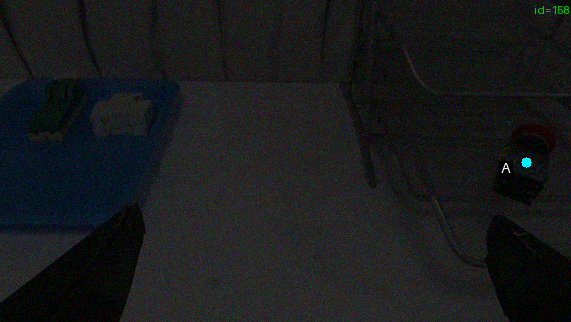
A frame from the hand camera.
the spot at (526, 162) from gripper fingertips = 0.338 m
